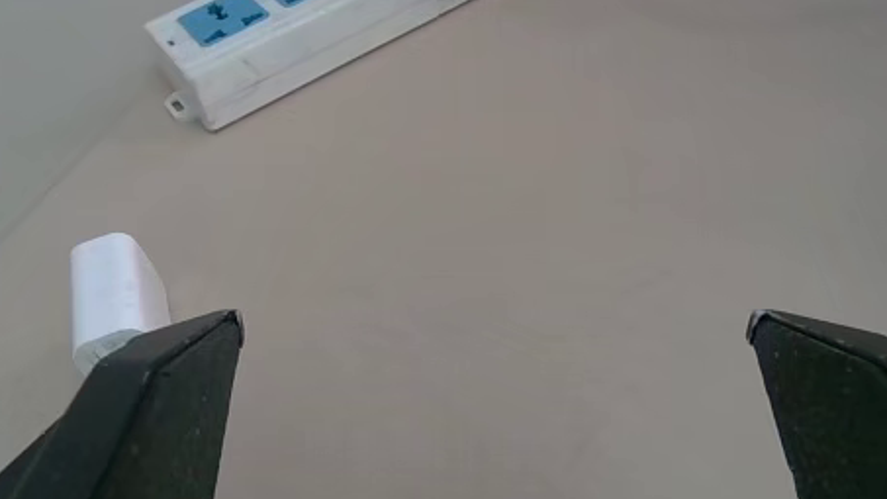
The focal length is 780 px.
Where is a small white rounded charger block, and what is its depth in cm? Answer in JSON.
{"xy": [112, 296], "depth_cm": 24.0}
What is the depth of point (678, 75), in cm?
31.6
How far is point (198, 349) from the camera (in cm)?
8.6
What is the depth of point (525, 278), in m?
0.260
